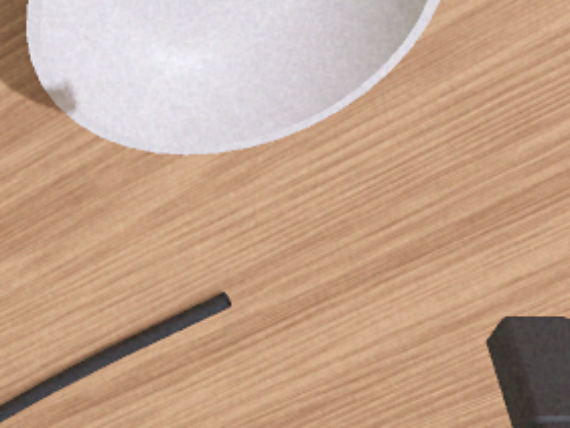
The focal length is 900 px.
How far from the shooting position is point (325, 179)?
29.4 centimetres

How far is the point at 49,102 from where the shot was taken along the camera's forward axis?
23.0cm

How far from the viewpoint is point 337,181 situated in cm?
29.7

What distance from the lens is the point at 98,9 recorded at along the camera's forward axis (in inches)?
7.95
